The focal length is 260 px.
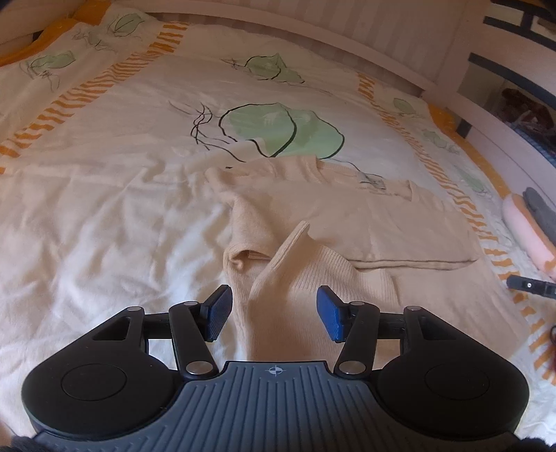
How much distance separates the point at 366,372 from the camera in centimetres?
5.8

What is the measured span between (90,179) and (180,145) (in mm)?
127

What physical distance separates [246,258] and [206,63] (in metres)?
0.730

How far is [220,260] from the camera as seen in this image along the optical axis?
202 mm

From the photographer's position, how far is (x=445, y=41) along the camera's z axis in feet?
2.888

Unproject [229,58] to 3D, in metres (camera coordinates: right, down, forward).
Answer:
(-0.160, -0.618, 0.762)

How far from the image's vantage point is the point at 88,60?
0.432m

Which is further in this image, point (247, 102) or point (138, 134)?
point (247, 102)

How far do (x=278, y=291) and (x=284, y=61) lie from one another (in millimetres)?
954

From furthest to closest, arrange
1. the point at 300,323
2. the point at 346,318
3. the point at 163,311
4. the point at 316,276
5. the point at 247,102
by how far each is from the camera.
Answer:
the point at 247,102 → the point at 316,276 → the point at 300,323 → the point at 163,311 → the point at 346,318

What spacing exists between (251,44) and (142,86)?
1.850ft

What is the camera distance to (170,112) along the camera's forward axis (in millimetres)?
375

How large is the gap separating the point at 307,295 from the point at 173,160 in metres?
0.210

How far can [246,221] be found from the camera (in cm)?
21.2

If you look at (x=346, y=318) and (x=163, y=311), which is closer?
(x=346, y=318)

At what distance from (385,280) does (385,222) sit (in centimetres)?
8.5

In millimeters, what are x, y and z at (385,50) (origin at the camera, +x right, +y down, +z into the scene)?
(548, -900, 958)

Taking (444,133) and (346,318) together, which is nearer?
(346,318)

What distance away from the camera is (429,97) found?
1.075 metres

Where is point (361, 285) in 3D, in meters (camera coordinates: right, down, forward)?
(0.077, 0.047, 0.216)

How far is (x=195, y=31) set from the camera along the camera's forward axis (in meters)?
0.698

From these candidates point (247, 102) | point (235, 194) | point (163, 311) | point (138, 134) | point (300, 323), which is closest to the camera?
point (163, 311)

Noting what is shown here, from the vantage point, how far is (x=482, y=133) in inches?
32.76
